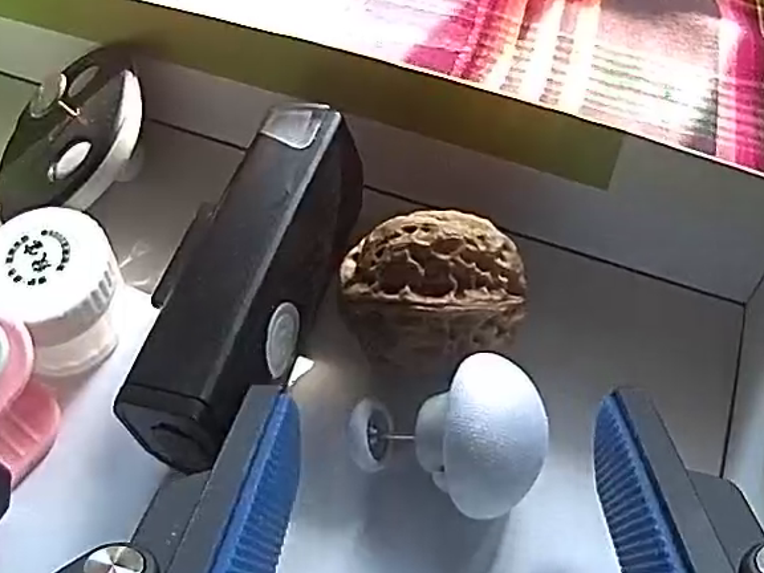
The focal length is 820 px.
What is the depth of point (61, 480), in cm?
12.4
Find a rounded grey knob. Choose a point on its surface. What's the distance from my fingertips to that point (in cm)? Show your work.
Where the fingertips would meet: pixel (445, 425), depth ≈ 12.9 cm
Rounded grey knob: pixel (478, 433), depth ≈ 11.5 cm
Forward = object depth - fingertip depth = 11.5 - 12.9 = -1.4 cm
Right of the fingertips ≈ 0.5 cm
Down from the fingertips ≈ -0.3 cm
Straight-line distance = √(forward² + right² + down²) = √((-1.4)² + 0.5² + (-0.3)²) = 1.5 cm
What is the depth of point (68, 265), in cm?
13.1
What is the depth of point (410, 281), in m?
0.13
